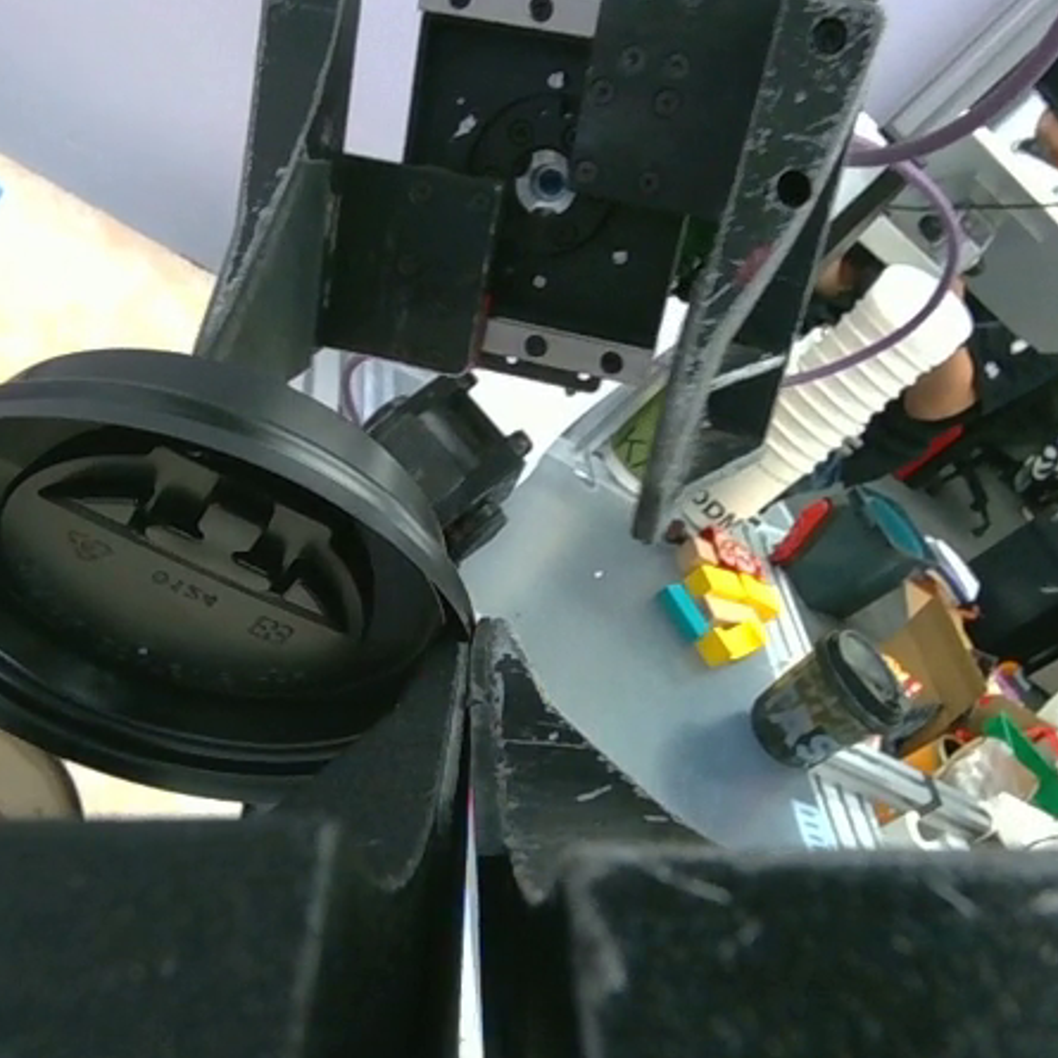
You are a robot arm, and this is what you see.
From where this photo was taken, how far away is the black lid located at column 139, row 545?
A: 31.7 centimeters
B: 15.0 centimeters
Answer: B
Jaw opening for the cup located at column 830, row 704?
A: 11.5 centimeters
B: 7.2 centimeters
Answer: B
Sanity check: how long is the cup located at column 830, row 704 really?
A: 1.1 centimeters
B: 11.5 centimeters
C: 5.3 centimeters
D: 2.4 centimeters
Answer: B
